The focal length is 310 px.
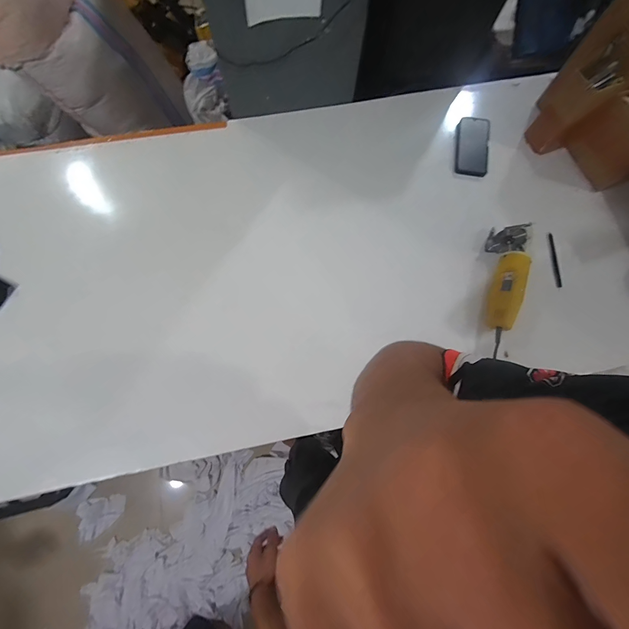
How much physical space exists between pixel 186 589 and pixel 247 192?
1.467 m

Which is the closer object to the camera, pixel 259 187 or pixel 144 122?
pixel 259 187

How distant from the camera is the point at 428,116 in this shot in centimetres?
79.0

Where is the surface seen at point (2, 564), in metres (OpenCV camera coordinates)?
(-1.141, 0.913, 1.144)

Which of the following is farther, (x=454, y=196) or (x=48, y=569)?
(x=48, y=569)

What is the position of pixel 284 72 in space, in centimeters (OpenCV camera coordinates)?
(-7.0, -56.0, 72.6)

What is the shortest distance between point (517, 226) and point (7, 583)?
202.6 centimetres

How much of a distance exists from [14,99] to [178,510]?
1782 mm

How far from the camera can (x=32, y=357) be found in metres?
0.669

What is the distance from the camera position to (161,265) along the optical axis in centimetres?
88.1

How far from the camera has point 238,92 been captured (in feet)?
2.426

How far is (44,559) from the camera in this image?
1.215 m

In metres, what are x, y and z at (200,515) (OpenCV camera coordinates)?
(-0.463, 0.815, 1.270)

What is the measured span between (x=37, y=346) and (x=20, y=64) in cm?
103.7

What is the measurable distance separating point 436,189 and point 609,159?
15.16 inches

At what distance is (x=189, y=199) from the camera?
0.867 metres

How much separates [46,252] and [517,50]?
1479 mm

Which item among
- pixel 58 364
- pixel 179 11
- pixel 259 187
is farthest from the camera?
pixel 179 11

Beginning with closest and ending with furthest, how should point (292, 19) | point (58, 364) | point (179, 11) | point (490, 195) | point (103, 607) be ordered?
point (292, 19), point (58, 364), point (490, 195), point (103, 607), point (179, 11)

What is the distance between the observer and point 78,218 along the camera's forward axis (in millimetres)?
765

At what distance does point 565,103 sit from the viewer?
694mm

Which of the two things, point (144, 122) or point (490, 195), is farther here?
point (144, 122)

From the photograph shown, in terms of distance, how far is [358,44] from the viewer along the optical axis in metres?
0.702
